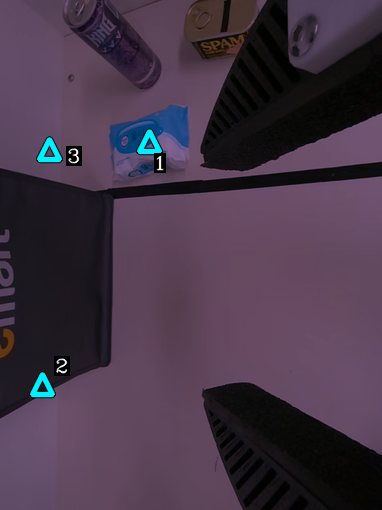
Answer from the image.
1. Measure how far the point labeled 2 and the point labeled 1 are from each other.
Approx. 365 millimetres
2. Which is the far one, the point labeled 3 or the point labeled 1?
The point labeled 3
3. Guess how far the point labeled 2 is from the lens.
Approx. 416 millimetres
